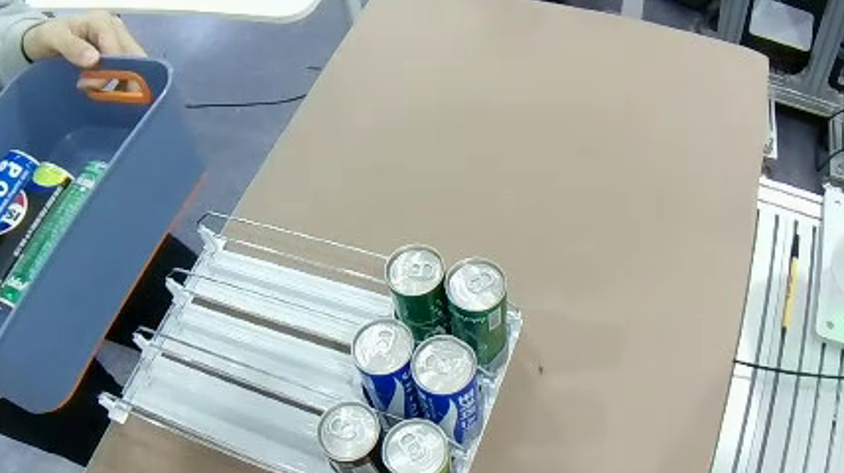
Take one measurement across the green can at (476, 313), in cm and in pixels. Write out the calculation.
Physical size ≈ 4.6 cm
Edge pixels: (450, 313), (505, 313)
Size in the image = 505 - 450 = 55 px
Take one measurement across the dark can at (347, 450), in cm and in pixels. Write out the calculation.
Physical size ≈ 4.1 cm
Edge pixels: (327, 454), (377, 446)
Size in the image = √((377 - 327)² + (454 - 446)²) = 51 px
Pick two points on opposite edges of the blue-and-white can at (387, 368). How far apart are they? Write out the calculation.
Physical size ≈ 3.9 cm
Edge pixels: (360, 372), (409, 366)
Size in the image = √((409 - 360)² + (372 - 366)²) = 49 px
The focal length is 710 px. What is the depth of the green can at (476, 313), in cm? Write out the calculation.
Distance from the camera = focal length × physical size / size in the image = 710 × 4.6 / 55 = 59.4 cm
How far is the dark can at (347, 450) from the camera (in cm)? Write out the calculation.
Distance from the camera = focal length × physical size / size in the image = 710 × 4.1 / 51 = 57.1 cm
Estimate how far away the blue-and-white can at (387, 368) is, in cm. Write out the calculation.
Distance from the camera = focal length × physical size / size in the image = 710 × 3.9 / 49 = 56.5 cm
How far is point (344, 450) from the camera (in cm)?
55.0
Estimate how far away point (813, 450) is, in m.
0.726
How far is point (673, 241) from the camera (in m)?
0.736
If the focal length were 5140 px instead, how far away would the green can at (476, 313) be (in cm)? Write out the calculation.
Distance from the camera = focal length × physical size / size in the image = 5140 × 4.6 / 55 = 429.9 cm
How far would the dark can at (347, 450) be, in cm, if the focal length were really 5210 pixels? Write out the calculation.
Distance from the camera = focal length × physical size / size in the image = 5210 × 4.1 / 51 = 418.8 cm
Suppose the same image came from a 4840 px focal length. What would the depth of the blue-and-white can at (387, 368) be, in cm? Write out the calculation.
Distance from the camera = focal length × physical size / size in the image = 4840 × 3.9 / 49 = 385.2 cm
